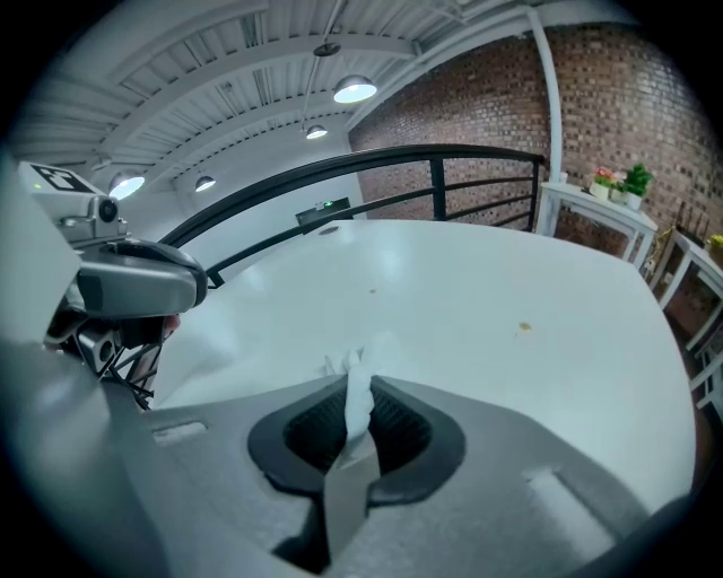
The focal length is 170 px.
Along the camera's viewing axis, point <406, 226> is 0.36 m out.
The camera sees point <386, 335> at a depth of 0.15 m.
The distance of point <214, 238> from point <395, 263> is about 6.03 m.
